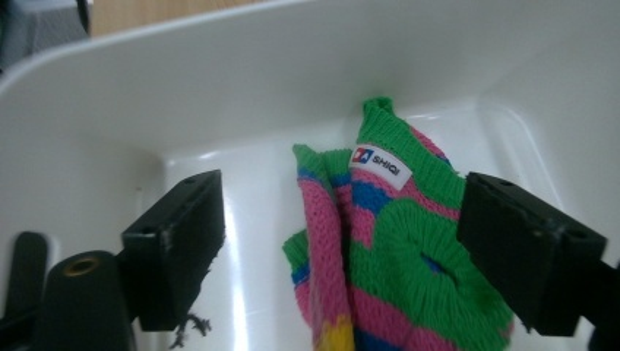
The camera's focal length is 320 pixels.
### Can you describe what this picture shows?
A gripper with two black fingers is above a white bin holding a striped knitted item in green, pink, blue and yellow.

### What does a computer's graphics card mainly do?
It mainly processes and renders the images shown on the screen.

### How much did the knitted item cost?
Can't tell from the photo.

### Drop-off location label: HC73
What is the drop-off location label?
The drop-off location label is HC73.

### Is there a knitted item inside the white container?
Yes, a knitted item is lying in the white container.

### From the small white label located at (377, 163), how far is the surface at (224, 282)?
108 millimeters

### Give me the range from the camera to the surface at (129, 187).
191 millimeters

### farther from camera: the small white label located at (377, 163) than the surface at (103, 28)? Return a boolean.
false

